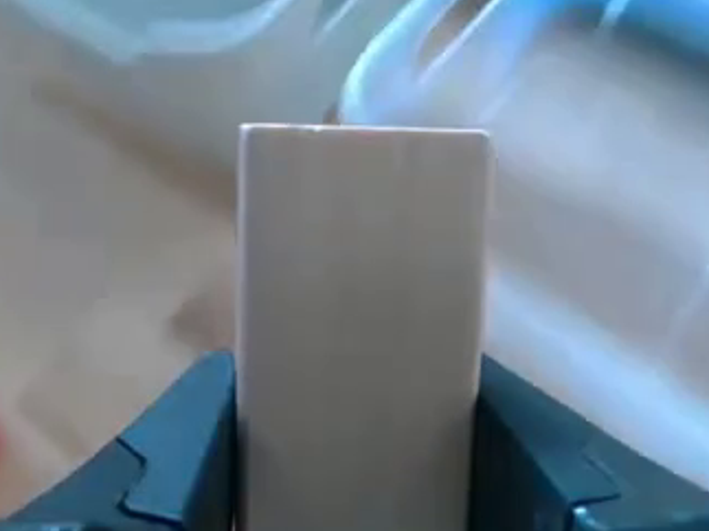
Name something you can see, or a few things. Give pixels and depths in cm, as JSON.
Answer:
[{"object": "pale wooden bar", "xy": [361, 343], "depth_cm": 8.6}]

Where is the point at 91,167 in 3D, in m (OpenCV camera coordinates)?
(-0.101, -0.038, 0.263)

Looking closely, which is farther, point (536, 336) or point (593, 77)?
point (593, 77)

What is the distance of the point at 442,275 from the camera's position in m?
0.09

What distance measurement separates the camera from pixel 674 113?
26.2 cm

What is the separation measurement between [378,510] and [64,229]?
7.95 inches

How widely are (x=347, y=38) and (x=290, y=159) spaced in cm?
16.4

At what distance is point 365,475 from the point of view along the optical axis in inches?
3.44

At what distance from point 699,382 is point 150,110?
21.2 centimetres

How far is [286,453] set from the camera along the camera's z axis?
0.282 ft

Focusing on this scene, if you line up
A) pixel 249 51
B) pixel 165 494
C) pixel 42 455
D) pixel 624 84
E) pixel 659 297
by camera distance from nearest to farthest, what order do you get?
pixel 165 494 < pixel 249 51 < pixel 42 455 < pixel 659 297 < pixel 624 84

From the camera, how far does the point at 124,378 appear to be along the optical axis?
0.750ft

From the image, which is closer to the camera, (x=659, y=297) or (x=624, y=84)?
(x=659, y=297)

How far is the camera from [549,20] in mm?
273

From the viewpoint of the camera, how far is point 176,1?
0.29m

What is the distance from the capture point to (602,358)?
0.23m

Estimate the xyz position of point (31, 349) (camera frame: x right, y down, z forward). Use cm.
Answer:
(-11.0, 2.9, 23.2)

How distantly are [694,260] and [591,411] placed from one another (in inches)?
2.44
